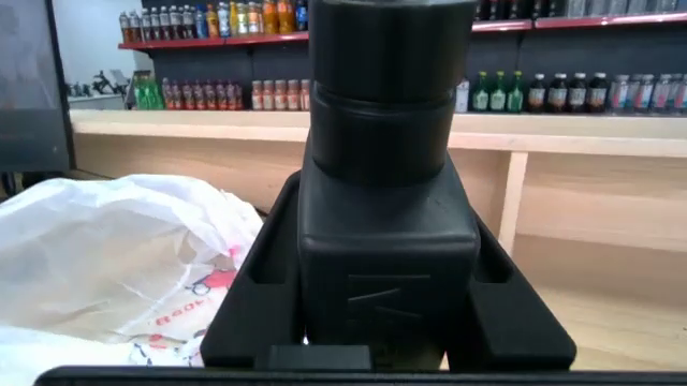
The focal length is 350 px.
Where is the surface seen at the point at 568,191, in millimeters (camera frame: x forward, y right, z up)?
(482, 314, 3)

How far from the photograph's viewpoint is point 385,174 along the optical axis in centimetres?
7.5

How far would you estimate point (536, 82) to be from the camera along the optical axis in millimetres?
1691

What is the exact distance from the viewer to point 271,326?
0.069 meters

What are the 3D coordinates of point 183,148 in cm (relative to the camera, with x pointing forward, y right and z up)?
(67.8, -30.9, 8.7)

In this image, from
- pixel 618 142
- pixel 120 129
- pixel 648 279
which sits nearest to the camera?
pixel 618 142

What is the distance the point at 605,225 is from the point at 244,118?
569mm

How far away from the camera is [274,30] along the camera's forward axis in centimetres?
199.3

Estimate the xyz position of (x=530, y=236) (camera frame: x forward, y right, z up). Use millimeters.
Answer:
(521, 282, -64)

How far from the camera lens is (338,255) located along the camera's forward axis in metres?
0.067

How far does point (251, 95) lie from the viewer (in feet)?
7.208

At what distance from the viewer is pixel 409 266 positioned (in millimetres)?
68

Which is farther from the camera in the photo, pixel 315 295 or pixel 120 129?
pixel 120 129

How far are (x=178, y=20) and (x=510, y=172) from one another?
6.939ft

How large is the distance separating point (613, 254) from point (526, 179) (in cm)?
14.8

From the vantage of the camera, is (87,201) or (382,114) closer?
(382,114)

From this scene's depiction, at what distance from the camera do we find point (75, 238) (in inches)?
16.13

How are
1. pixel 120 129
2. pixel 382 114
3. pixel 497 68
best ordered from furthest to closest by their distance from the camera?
pixel 497 68 > pixel 120 129 > pixel 382 114

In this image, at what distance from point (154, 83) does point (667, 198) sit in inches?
97.38

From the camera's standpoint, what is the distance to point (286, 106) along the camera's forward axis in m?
2.014

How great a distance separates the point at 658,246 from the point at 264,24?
79.56 inches

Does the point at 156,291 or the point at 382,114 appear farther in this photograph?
the point at 156,291

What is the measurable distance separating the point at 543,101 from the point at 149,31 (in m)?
2.165
